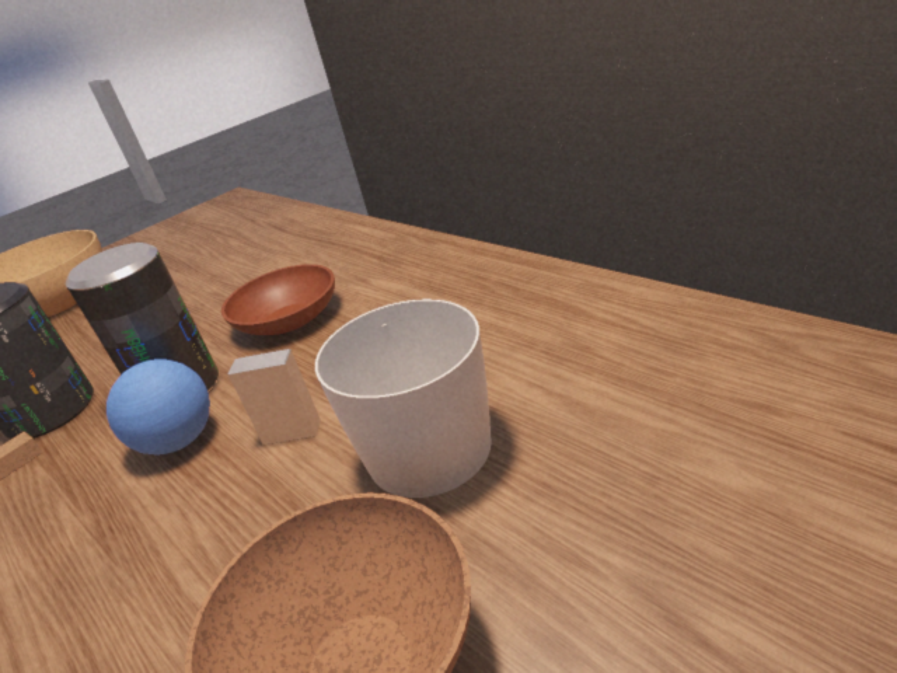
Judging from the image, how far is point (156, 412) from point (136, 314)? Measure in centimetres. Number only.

8.0

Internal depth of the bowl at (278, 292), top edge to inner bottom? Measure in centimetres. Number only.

2.7

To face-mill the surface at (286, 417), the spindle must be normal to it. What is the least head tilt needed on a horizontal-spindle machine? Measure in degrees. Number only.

0

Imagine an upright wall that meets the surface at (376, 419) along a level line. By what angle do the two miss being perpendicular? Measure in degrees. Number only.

87

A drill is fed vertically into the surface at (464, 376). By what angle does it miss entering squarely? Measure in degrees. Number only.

87

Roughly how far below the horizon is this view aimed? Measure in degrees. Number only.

32

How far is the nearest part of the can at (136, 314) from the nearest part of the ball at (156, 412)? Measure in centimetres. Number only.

0.5

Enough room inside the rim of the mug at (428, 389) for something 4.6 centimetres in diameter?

Yep

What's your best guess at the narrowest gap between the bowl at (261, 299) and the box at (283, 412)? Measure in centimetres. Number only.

10.7

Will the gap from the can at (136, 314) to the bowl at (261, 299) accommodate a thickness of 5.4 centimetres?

Nope

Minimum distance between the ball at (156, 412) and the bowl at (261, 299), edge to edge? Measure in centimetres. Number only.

7.7

